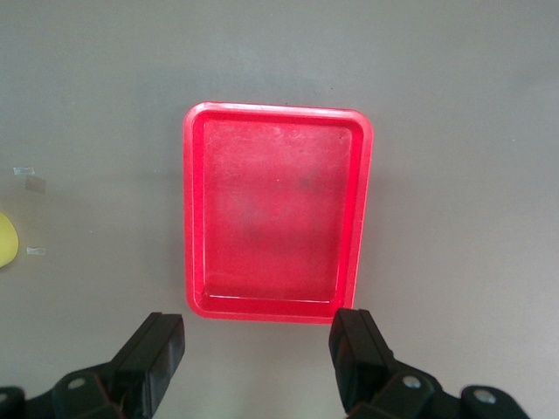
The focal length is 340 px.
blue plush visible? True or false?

False

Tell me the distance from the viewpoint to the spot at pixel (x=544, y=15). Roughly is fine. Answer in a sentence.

It's 0.45 meters away.

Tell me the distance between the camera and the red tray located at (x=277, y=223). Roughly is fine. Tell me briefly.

Roughly 0.53 meters from the viewpoint.

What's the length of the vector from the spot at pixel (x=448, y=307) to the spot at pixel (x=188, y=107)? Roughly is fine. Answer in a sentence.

They're about 0.53 meters apart.

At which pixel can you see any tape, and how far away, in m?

(x=6, y=241), 0.52 meters

